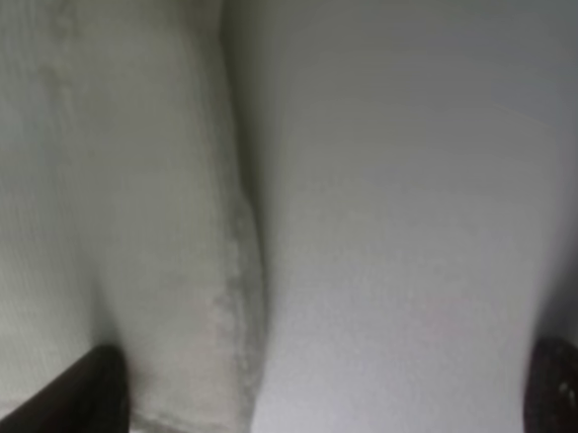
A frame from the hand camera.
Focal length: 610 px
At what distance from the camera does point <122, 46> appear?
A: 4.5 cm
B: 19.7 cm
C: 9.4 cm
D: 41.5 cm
C: 9.4 cm
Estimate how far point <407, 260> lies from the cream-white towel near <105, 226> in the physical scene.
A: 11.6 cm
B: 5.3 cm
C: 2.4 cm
B: 5.3 cm
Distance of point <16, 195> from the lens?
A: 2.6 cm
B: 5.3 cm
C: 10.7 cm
C: 10.7 cm
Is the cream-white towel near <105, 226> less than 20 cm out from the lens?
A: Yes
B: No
A: Yes
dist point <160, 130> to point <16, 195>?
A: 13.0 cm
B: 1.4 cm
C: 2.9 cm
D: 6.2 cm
C: 2.9 cm
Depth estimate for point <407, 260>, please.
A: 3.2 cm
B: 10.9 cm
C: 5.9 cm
B: 10.9 cm
